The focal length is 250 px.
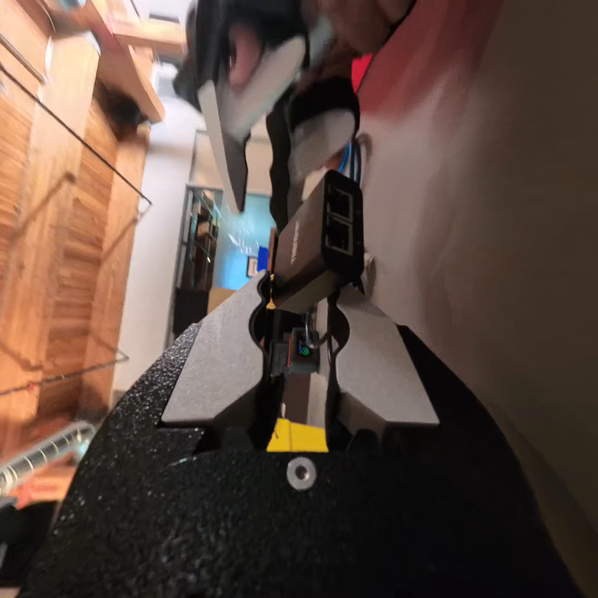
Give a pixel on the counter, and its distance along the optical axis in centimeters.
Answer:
[485, 291], 10.2 centimeters

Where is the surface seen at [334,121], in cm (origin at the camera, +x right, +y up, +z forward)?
(2.1, 10.4, 14.7)

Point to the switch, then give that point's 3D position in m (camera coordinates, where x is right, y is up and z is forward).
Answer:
[310, 246], at (0.005, 0.021, 0.101)

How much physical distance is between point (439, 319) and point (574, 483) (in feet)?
0.239

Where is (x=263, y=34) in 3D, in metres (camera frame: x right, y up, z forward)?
(-0.017, 0.127, 0.120)

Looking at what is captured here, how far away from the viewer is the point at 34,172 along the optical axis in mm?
2555

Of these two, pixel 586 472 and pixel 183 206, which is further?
pixel 183 206

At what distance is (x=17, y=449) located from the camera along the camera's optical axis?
236.7 centimetres

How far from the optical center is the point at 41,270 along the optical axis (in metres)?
2.499

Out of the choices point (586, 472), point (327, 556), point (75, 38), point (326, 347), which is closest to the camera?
point (327, 556)

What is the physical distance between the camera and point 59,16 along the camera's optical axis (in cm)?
263.6

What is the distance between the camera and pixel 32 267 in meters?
2.490

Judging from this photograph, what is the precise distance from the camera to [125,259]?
12.303 feet

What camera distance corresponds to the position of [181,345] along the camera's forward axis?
0.277 ft

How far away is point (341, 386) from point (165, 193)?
4.763 meters

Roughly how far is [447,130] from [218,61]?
124mm

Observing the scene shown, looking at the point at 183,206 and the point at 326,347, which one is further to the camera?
the point at 183,206

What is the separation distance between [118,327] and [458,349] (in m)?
4.500

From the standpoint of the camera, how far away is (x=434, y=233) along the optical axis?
14.1 cm
